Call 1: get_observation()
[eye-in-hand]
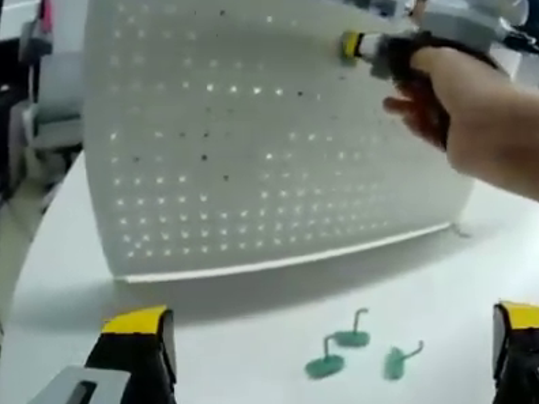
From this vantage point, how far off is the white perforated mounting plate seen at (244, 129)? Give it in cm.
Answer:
31.5 cm.
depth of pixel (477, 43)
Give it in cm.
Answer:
13.5 cm.
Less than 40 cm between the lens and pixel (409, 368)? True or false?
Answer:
True.
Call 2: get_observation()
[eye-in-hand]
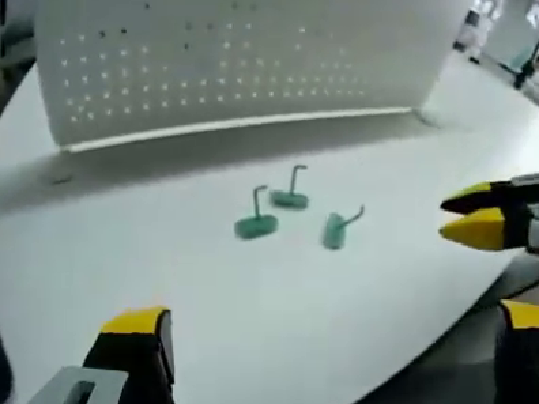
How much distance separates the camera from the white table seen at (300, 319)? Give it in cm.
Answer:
24.5 cm.
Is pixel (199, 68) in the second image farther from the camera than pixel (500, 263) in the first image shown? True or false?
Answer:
False.
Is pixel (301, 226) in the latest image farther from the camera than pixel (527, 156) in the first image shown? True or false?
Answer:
True.
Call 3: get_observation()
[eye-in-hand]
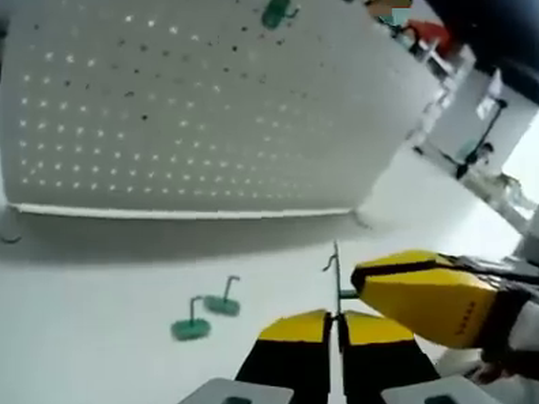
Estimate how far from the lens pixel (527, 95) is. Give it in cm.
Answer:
340.9 cm.
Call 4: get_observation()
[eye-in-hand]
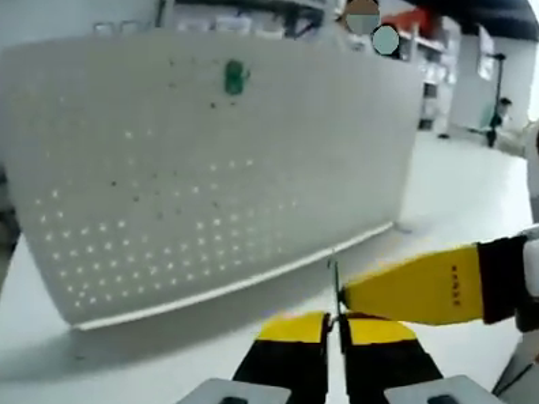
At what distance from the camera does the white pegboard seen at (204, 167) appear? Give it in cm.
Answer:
35.7 cm.
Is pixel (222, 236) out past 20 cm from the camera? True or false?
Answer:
True.
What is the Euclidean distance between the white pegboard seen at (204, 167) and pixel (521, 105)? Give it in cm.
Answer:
532.3 cm.
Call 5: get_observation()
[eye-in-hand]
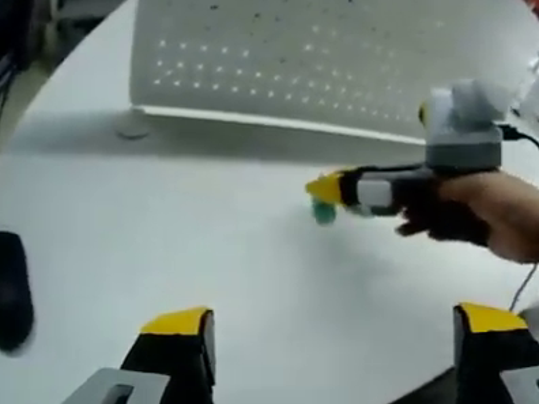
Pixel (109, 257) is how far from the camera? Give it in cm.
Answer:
22.7 cm.
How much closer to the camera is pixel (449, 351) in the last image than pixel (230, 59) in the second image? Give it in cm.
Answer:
10.6 cm.
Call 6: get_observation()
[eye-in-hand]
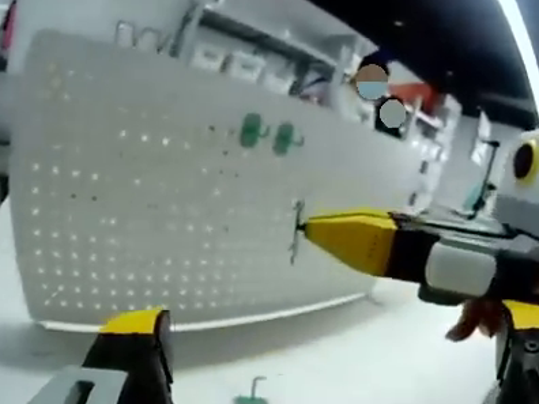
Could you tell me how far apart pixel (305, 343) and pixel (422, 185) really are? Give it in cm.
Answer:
452.3 cm.
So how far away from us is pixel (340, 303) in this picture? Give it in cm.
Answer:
60.1 cm.
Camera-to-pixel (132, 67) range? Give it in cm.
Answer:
25.9 cm.
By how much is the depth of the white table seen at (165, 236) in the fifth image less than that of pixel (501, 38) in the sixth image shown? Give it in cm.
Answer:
182.3 cm.
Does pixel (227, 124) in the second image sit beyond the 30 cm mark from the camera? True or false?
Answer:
True.
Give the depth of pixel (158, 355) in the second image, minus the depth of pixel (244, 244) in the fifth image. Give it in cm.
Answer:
-19.8 cm.
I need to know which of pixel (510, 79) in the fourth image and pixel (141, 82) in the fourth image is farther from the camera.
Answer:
Pixel (510, 79) in the fourth image.
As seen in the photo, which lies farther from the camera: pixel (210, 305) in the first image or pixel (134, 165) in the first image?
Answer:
Pixel (210, 305) in the first image.
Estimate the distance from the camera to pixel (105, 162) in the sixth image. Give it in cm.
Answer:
28.4 cm.
